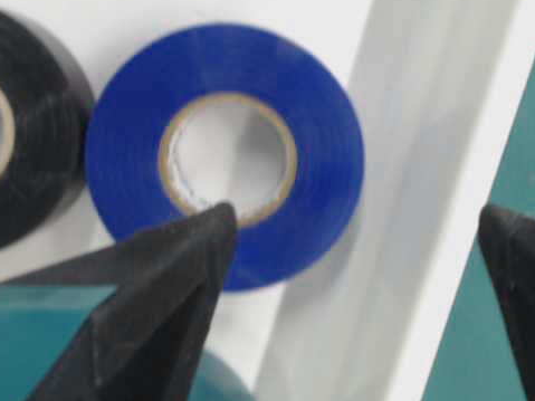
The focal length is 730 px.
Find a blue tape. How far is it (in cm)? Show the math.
Position in the image: (327, 164)
Endpoints: (103, 93), (353, 210)
Apparent span = √((353 - 103)² + (210 - 93)²) = 276 px
Real span ≈ 7.4 cm
Distance from the camera = focal length · real span / apparent span = 730 · 7.4 / 276 = 19.6 cm
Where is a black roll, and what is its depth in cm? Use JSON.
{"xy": [36, 153], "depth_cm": 19.1}
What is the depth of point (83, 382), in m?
0.096
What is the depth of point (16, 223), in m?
0.192
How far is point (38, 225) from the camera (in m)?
0.194
